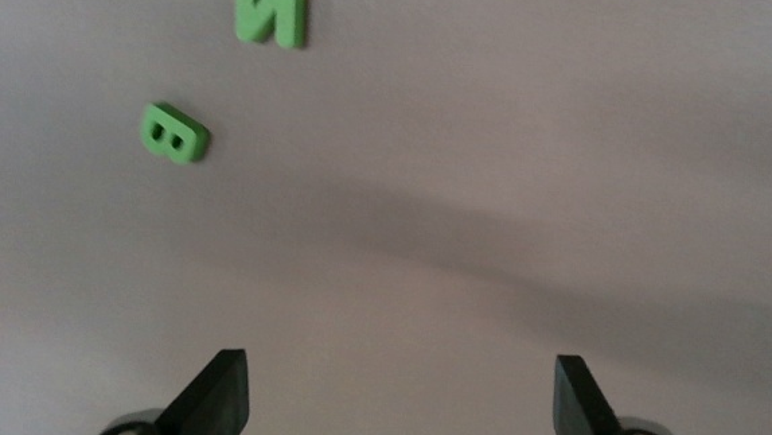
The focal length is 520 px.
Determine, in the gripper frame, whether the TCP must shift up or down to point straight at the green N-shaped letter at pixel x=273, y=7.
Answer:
up
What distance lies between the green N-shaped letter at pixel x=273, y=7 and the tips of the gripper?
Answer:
~0.162m
